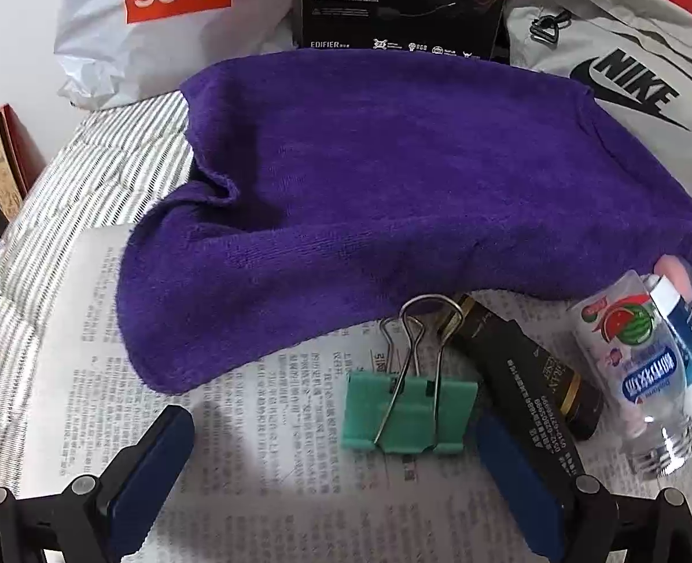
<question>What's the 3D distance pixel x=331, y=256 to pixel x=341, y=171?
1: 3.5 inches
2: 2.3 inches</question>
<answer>1</answer>
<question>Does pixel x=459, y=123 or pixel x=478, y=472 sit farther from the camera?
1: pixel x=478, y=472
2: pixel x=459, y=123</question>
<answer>2</answer>
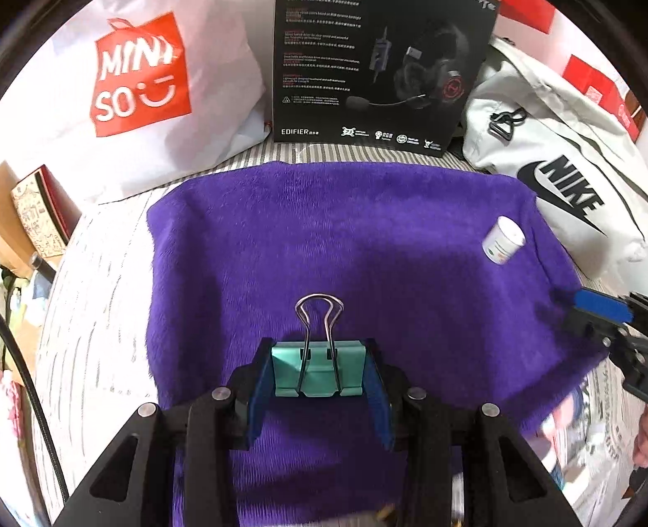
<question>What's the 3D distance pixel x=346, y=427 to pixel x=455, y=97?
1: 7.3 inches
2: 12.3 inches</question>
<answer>2</answer>
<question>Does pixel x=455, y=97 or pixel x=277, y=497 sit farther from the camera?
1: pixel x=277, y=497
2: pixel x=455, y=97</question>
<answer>2</answer>
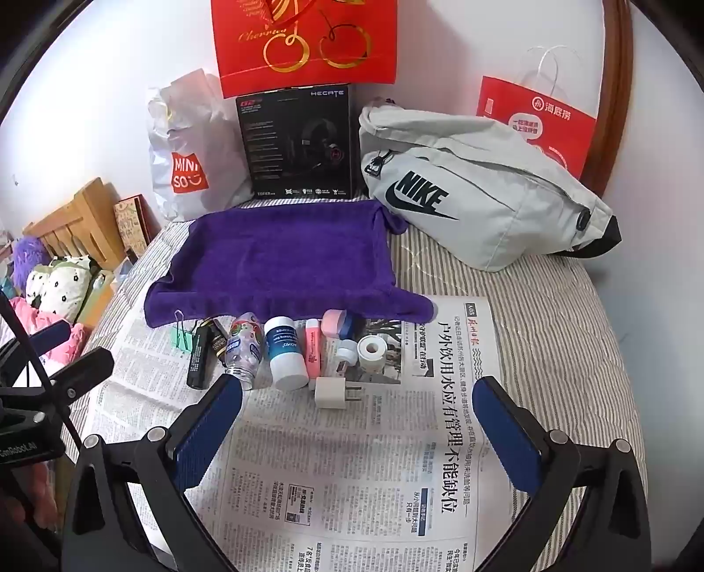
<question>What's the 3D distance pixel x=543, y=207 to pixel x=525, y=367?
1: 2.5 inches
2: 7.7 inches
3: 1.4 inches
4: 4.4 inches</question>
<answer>2</answer>
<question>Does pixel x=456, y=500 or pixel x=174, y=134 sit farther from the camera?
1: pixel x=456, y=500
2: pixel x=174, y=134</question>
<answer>2</answer>
